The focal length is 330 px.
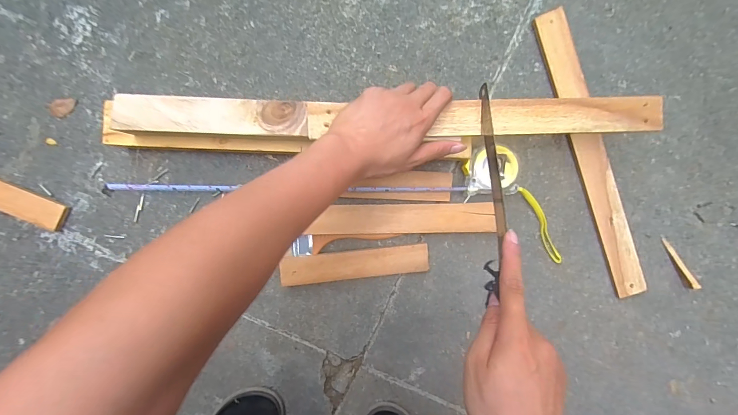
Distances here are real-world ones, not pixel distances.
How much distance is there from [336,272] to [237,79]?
0.30 meters

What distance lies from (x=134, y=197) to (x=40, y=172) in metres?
0.13

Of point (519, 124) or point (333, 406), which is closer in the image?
point (519, 124)

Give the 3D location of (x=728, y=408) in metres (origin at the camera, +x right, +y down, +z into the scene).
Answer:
(0.536, 0.299, 0.484)

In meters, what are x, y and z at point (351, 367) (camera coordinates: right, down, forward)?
(-0.026, 0.227, 0.461)

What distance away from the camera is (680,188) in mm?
470

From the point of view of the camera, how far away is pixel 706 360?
477 mm

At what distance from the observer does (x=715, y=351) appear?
477mm

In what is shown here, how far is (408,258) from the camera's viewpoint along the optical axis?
1.441 feet

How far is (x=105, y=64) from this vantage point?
1.451ft

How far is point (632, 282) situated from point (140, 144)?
686 mm

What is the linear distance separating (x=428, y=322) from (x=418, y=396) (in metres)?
0.11

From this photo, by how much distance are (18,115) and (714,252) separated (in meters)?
1.00

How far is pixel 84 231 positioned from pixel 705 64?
2.988 ft

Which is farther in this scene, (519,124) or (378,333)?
(378,333)

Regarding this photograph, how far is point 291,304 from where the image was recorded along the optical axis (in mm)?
451

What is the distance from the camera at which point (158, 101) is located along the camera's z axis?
36.7 cm

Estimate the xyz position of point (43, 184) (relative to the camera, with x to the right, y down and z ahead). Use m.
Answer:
(-0.440, -0.031, 0.440)

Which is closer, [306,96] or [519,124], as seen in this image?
[519,124]

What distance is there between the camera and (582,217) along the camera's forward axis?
46.1 cm

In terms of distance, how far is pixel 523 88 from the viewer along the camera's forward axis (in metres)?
0.46
